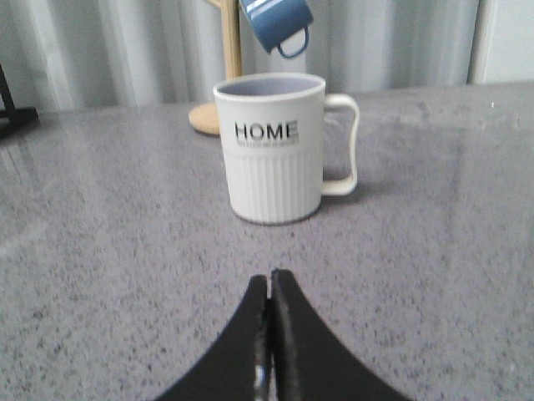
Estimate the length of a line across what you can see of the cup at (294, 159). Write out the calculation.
Physical size ≈ 11.5 cm
Endpoints: (282, 73), (303, 217)
Size in pixels = √((303 - 282)² + (217 - 73)²) = 146 px
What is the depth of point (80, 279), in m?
0.263
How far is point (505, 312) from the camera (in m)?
0.212
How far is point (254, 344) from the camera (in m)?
0.079
